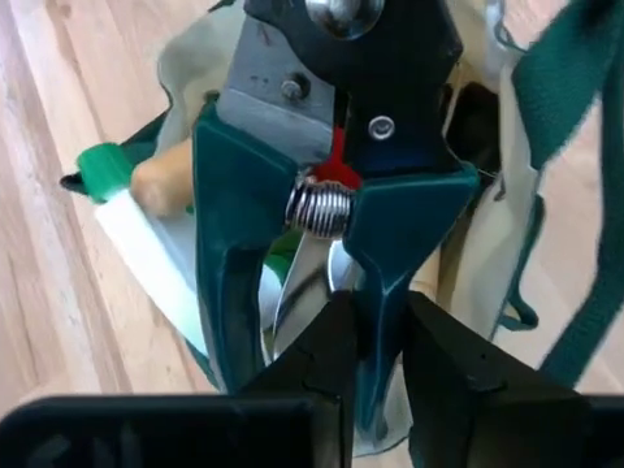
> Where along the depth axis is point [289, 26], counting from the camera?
70 mm
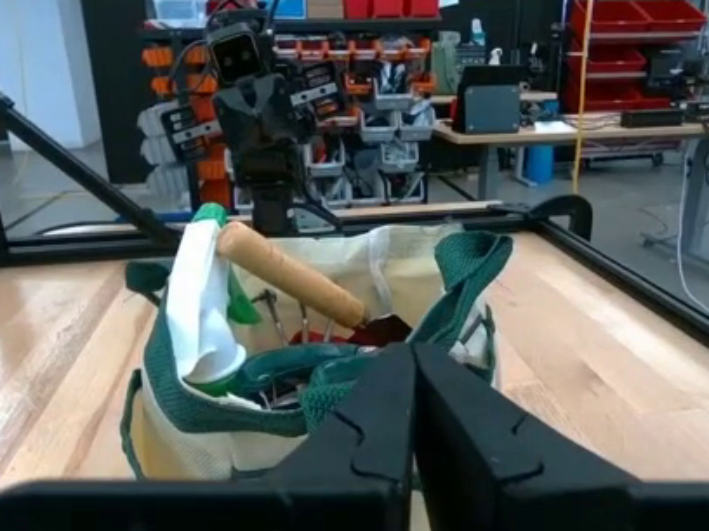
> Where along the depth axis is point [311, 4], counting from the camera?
2228 mm
